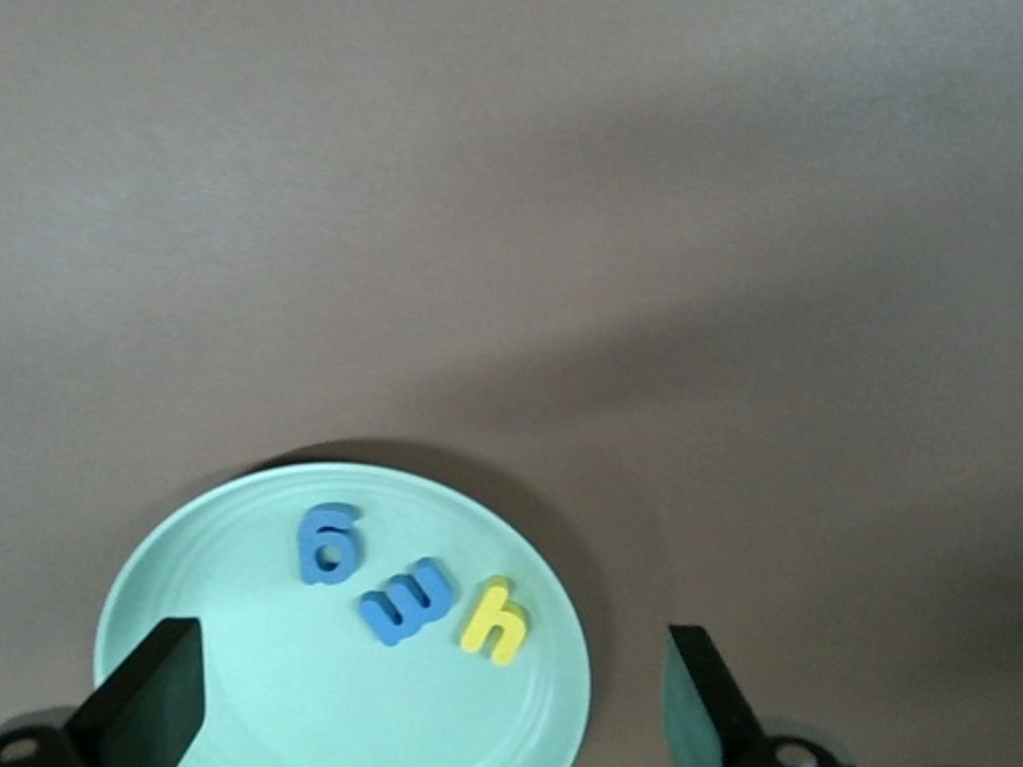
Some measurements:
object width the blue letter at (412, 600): 25 millimetres
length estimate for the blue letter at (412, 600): 38 millimetres
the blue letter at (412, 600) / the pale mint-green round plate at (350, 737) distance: 79 millimetres
